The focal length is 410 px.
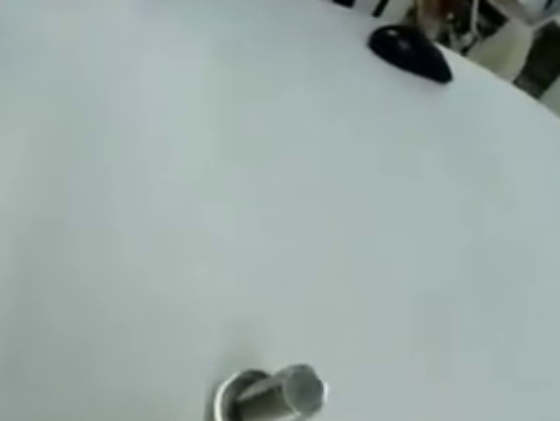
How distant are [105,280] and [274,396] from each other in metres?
0.11

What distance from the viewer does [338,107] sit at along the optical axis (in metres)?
0.33

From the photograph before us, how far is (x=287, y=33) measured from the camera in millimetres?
379

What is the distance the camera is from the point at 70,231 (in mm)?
192

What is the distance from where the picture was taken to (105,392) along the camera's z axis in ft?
0.51

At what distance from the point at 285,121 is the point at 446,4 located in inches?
80.60

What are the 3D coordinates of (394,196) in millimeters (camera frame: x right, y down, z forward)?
(84, -12, 294)

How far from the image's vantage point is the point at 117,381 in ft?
0.53

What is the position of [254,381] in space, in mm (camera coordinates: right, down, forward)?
(-10, 79, 180)

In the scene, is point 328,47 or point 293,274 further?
point 328,47

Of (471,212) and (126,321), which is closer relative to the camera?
(126,321)

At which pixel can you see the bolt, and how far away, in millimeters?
(270, 398), 128 millimeters

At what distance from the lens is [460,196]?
331 mm

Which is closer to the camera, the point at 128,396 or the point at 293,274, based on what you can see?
the point at 128,396

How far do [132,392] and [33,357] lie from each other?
49 millimetres

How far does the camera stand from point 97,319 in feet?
0.57

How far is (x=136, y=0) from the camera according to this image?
13.43 inches

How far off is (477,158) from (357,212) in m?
0.20
